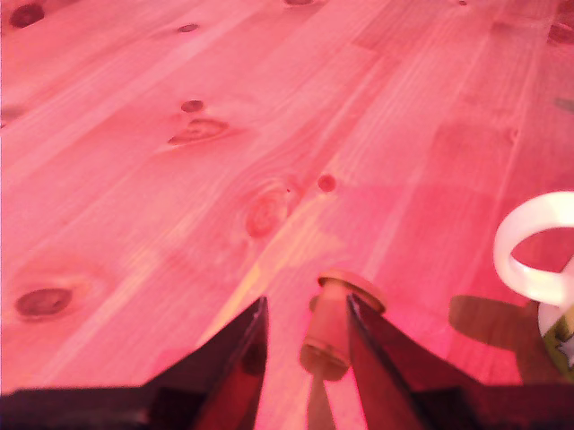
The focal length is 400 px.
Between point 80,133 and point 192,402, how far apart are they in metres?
0.232

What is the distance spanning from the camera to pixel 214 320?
17.6 centimetres

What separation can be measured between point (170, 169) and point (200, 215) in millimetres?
40

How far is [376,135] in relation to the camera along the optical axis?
25.7 cm

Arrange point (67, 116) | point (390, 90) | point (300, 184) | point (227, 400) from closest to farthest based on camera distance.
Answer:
1. point (227, 400)
2. point (300, 184)
3. point (67, 116)
4. point (390, 90)

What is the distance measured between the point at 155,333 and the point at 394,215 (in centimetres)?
13.1

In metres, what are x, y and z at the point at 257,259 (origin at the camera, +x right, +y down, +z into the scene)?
(-0.016, 0.020, 0.197)

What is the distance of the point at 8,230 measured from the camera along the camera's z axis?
203 mm

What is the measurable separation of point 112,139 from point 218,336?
19.0 centimetres

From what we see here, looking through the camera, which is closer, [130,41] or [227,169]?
[227,169]

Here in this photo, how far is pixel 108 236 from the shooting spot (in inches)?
7.97

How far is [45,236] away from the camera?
201 mm

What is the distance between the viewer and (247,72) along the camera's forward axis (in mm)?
299

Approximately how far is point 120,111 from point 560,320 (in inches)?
10.42

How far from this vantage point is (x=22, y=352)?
16.5cm

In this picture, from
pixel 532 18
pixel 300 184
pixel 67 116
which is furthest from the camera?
pixel 532 18

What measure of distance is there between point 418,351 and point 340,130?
0.191 meters

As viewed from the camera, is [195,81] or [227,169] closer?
[227,169]

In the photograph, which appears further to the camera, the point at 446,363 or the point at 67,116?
the point at 67,116

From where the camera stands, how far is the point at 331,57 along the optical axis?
1.033 ft

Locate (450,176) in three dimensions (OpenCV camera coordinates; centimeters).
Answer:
(9.4, -2.5, 23.7)

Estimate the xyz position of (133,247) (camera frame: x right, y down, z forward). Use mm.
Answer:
(-77, 14, 199)

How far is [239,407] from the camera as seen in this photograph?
0.294 feet
